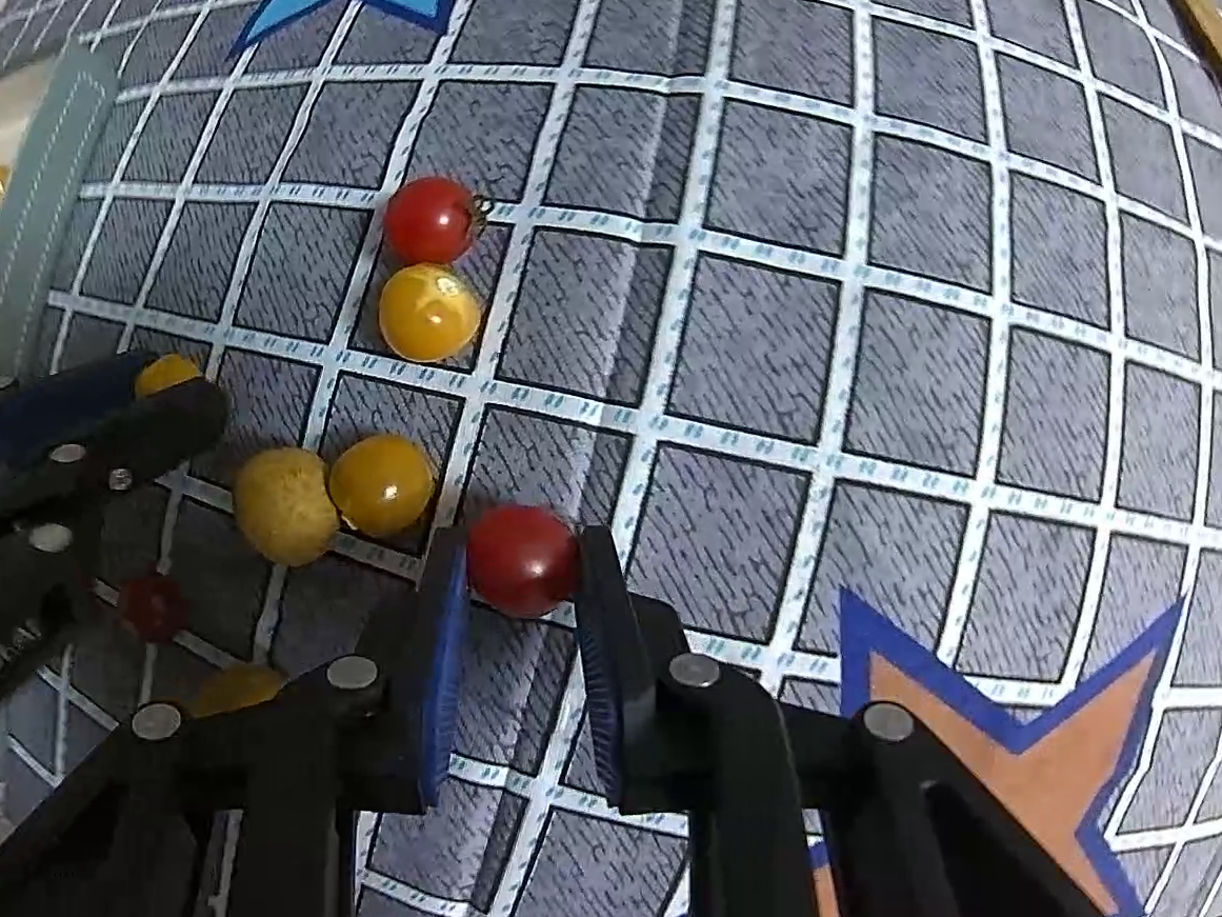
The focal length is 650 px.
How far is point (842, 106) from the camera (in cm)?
13.9
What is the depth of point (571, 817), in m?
0.122
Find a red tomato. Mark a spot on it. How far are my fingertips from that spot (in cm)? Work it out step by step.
Where the fingertips would meet: pixel (522, 564), depth ≈ 12.9 cm
Red tomato: pixel (522, 558), depth ≈ 11.2 cm
Forward = object depth − fingertip depth = 11.2 − 12.9 = -1.7 cm
Right of the fingertips ≈ 0.0 cm
Down from the fingertips ≈ -0.6 cm
Total distance = √(forward² + right² + down²) = √((-1.7)² + 0.0² + (-0.6)²) = 1.8 cm
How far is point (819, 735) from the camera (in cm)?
6.5
